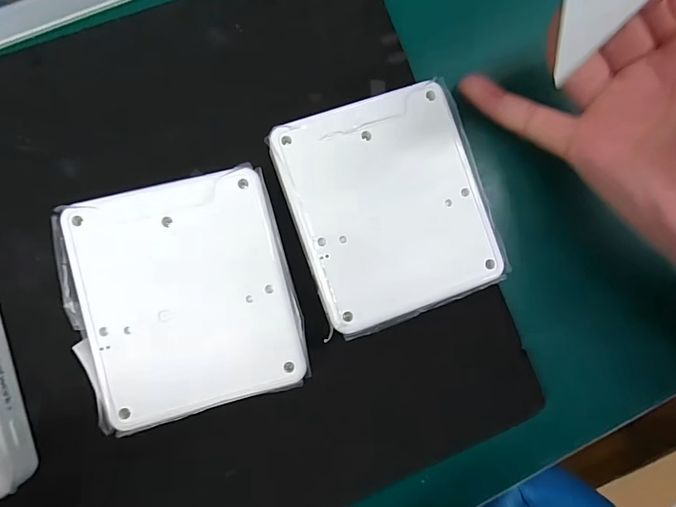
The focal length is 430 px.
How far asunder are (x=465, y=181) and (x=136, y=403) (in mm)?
169

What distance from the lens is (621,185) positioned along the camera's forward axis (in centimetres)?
17.8

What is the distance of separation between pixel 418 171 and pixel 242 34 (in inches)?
4.15

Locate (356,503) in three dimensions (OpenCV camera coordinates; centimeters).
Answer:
(0.9, 11.8, 20.1)

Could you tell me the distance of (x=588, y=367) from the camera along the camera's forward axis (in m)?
0.225

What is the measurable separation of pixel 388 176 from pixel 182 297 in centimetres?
10.2

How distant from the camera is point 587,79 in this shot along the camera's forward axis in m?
0.191

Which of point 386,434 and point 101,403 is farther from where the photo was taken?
point 386,434

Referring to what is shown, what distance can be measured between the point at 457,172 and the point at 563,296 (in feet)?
0.320

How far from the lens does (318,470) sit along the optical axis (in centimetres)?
19.9

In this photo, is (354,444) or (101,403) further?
(354,444)

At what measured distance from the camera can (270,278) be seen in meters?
0.183

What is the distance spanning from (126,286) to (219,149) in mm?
73

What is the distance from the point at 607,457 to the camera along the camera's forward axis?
962mm

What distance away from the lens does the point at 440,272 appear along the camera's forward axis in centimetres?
18.9

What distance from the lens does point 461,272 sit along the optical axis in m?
0.189

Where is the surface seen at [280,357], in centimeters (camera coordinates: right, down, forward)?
(-2.5, 4.4, 18.1)

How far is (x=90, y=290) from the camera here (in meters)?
0.173

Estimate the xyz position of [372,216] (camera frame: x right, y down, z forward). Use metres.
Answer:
(0.015, -0.016, 0.188)
